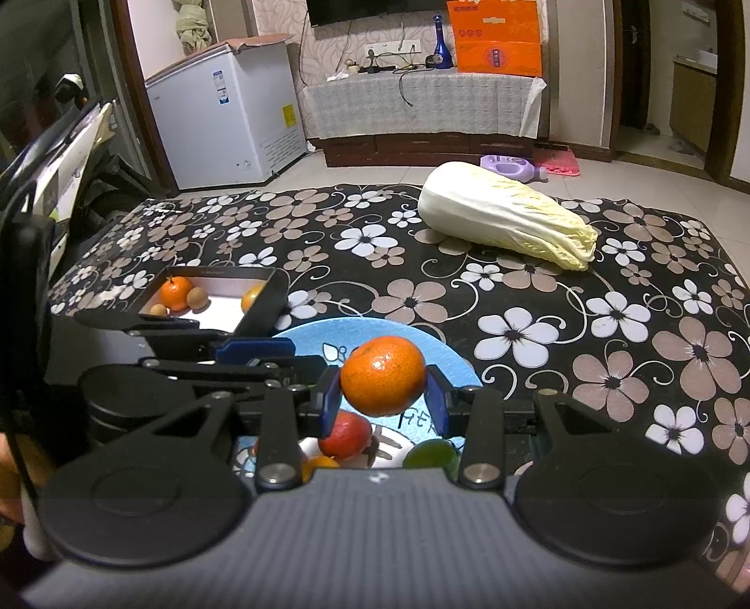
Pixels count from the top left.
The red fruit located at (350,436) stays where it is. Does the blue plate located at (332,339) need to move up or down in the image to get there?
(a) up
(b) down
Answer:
b
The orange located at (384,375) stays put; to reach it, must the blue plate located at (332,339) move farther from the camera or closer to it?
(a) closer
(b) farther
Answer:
a
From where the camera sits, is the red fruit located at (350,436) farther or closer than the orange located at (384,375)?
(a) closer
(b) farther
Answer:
b
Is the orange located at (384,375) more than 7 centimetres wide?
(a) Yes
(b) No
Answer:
b
